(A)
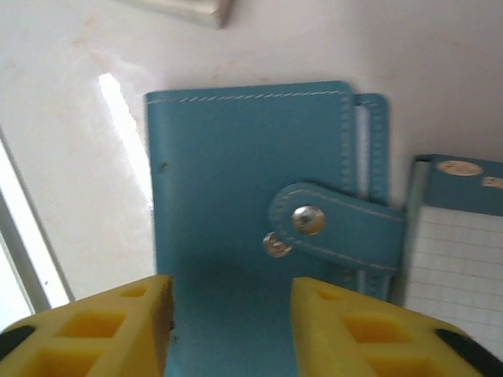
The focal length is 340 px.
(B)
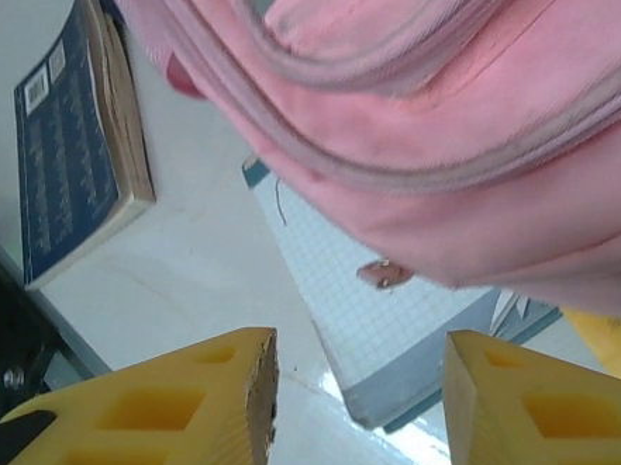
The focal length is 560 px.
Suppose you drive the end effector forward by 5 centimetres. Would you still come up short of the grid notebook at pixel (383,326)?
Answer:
Yep.
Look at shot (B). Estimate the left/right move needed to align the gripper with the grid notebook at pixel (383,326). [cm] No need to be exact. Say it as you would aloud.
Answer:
One centimetre to the right.
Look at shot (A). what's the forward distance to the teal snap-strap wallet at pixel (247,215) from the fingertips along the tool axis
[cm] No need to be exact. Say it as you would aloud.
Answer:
Three centimetres.
